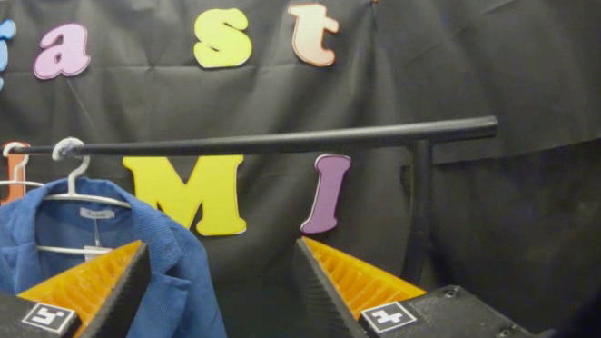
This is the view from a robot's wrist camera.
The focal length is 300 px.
Prompt: Quick one: depth of point (347, 93) in centimeters? A rough figure will do. Leave out the unit.
Response: 96

Prompt: Quick one: depth of point (34, 23) in centimeters? A rough figure will do. Leave out the unit.
Response: 56

Prompt: Quick one: depth of point (64, 257) in centimeters? A rough figure will do. Leave out the unit.
Response: 31

Prompt: Quick one: depth of point (89, 285) in centimeters? A rough figure will do. Leave out the unit.
Response: 9

